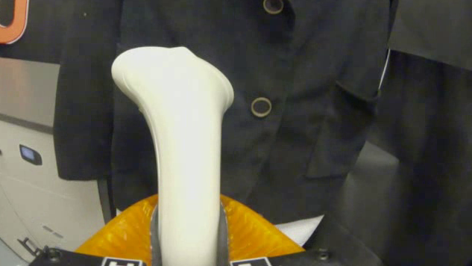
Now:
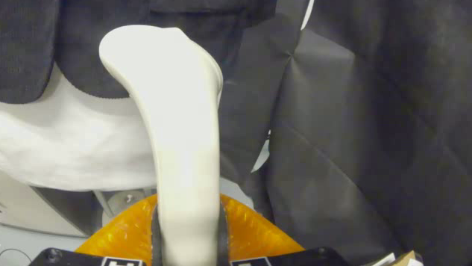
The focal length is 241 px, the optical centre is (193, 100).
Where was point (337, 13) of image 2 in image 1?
[389, 121]
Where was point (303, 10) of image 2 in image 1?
hidden
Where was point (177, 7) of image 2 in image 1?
[323, 173]
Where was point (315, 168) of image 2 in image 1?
[350, 252]
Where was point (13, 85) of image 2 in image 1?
hidden
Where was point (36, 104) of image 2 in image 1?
hidden
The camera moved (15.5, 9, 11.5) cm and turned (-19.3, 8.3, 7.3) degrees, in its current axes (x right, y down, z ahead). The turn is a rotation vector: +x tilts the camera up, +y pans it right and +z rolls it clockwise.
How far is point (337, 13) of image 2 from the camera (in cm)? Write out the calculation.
Match in image 1: (389, 121)
Lens distortion: too large to triangulate
Depth ≈ 61.8 cm
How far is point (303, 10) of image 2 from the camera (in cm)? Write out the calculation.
Match in image 1: hidden, so can't triangulate
Depth ≈ 70.9 cm
